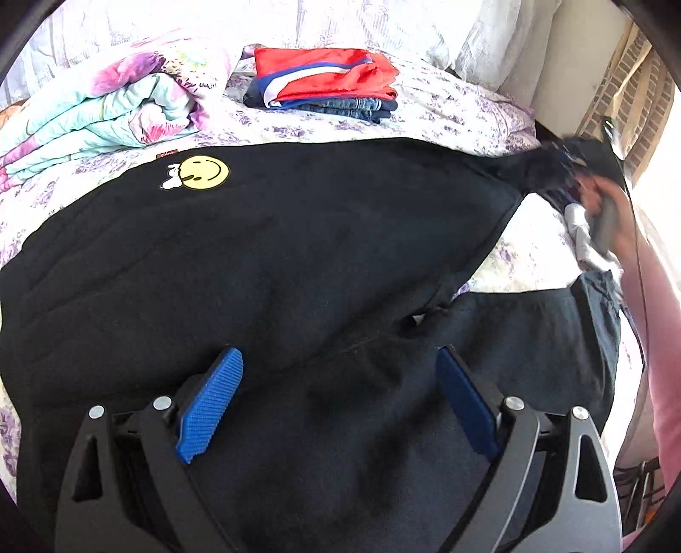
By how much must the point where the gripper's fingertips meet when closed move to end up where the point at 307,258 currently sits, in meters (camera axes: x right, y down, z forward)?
(-0.018, -0.047, 0.021)

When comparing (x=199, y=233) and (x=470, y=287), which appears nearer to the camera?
(x=199, y=233)

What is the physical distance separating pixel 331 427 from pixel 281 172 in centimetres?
17.8

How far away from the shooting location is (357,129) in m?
0.345

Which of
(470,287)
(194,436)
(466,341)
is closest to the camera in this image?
(194,436)

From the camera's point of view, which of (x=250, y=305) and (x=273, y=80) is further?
(x=273, y=80)

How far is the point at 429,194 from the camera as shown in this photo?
0.245m

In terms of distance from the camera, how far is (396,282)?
0.558ft

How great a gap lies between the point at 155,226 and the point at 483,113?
0.810 m

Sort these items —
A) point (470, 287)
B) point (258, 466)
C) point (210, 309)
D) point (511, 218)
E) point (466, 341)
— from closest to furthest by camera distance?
point (258, 466)
point (210, 309)
point (466, 341)
point (470, 287)
point (511, 218)

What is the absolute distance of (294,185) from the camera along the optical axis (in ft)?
0.612

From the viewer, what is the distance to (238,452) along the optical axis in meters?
0.088

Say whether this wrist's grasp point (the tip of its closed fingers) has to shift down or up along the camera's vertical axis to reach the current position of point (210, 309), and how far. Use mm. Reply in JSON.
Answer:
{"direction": "up", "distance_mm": 21}

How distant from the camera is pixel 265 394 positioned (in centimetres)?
10.8

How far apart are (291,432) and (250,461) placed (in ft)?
0.075

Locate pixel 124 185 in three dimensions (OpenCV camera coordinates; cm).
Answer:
(-15.9, -7.0, 13.7)

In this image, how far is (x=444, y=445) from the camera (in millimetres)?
115

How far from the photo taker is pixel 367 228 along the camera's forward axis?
183 mm

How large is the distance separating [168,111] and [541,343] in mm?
434

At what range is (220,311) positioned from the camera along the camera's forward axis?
0.379ft

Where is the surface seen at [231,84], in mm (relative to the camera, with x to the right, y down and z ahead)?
(-200, -365, 357)

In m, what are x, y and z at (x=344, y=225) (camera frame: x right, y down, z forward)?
(0.004, -0.037, 0.176)

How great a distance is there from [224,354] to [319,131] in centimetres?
30.6

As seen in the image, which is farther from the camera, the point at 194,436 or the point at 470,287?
the point at 470,287

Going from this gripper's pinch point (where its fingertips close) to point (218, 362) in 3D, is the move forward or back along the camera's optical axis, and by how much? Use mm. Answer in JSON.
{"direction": "back", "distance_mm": 37}

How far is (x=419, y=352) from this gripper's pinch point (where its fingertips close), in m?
0.050

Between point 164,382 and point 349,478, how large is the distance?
3.71 inches
